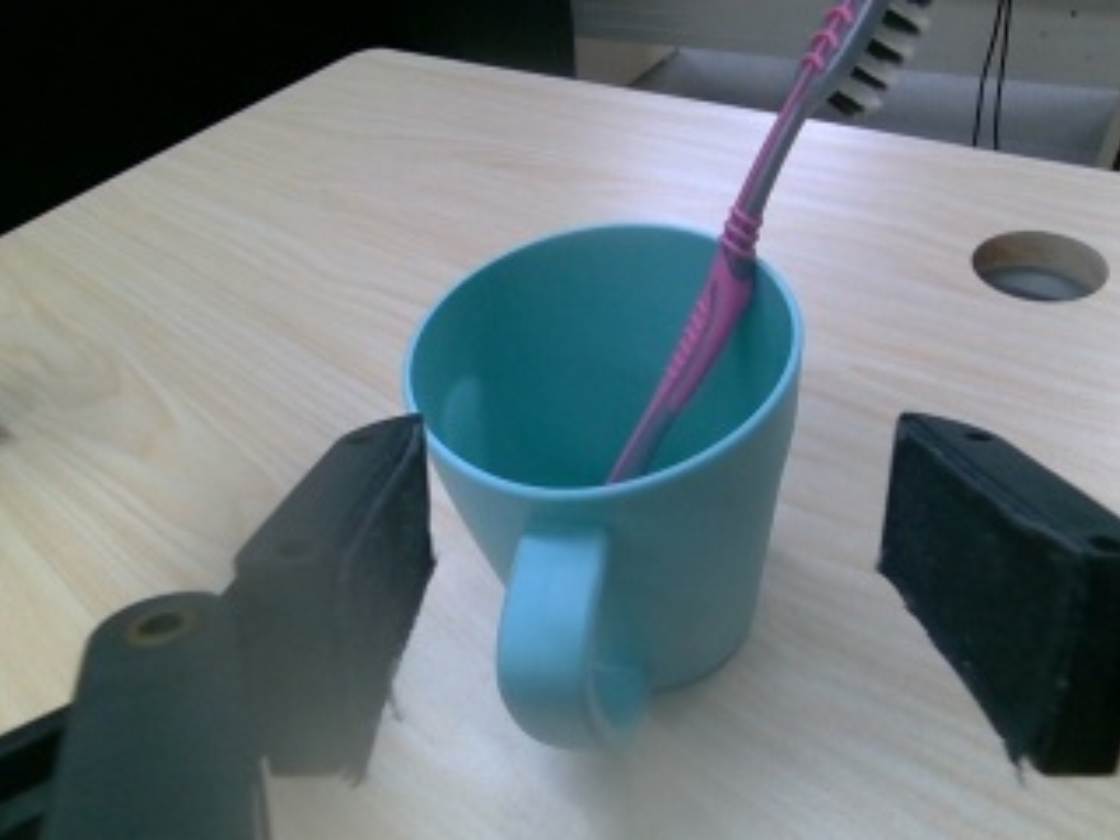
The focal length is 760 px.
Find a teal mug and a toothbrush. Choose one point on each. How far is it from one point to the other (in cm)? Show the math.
Teal mug: pixel (624, 558), depth ≈ 14.8 cm
Toothbrush: pixel (862, 43), depth ≈ 14.6 cm
Offset across the image ≈ 11.0 cm
Depth offset = 14.8 - 14.6 = 0.2 cm
Distance = √(offset across the image² + depth offset²) = √(11.0² + 0.2²) = 11.0 cm
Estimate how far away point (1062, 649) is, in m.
0.069
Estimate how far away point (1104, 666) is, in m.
0.069
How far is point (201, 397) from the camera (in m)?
0.338
